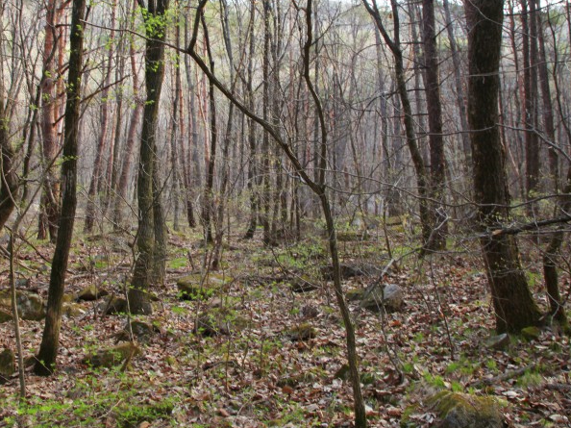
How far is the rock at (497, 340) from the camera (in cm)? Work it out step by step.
Edge pixels: (484, 342), (511, 341)
Real size ≈ 26.0 cm
Size in the image = √((511 - 484)² + (342 - 341)²) = 27 px
Focal length ≈ 530 px
Depth = focal length · real size / size in the image = 530 · 26.0 / 27 = 510.4 cm
